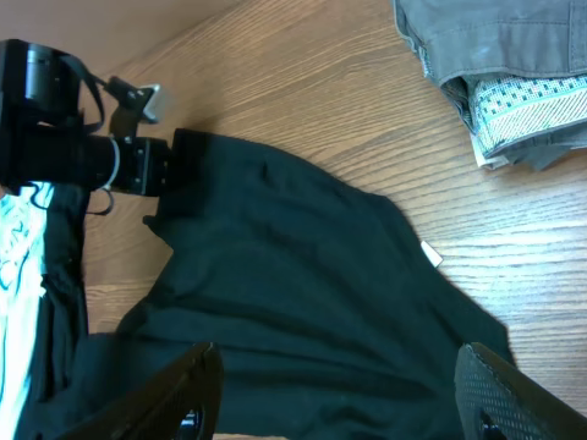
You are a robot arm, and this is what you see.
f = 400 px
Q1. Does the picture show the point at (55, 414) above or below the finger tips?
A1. The point at (55, 414) appears below the finger tips in the picture.

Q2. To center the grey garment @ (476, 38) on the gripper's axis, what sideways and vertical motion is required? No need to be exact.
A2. Move 9 centimetres to the right and 7 centimetres up.

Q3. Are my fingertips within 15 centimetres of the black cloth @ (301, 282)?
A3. no

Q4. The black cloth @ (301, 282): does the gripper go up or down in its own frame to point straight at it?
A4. For pointing at the black cloth @ (301, 282), the required vertical shift in the gripper's own frame is down.

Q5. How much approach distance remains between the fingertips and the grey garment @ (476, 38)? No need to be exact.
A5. Approx. 21 centimetres.

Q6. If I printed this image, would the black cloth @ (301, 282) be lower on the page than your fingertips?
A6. No.

